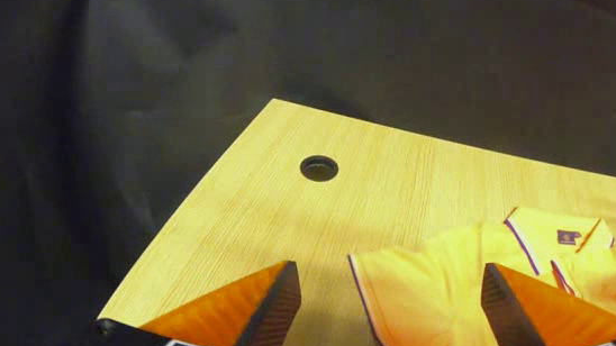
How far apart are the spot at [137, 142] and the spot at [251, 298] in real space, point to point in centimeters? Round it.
67 centimetres
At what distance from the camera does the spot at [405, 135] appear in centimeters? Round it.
56 centimetres
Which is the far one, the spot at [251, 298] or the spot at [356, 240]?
The spot at [356, 240]
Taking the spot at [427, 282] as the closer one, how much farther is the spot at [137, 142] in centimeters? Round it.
34 centimetres
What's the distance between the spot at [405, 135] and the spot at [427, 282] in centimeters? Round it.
29 centimetres
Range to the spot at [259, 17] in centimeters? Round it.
50 centimetres
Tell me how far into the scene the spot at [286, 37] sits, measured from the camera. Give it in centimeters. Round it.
51 centimetres
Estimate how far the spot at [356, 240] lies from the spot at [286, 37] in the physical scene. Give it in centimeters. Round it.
35 centimetres
